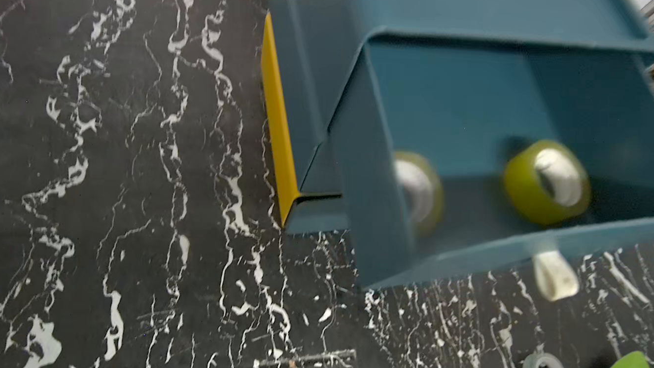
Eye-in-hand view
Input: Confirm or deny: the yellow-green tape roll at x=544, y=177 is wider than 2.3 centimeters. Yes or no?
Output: Yes.
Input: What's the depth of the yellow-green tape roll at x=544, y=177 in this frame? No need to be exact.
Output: 22 centimeters.
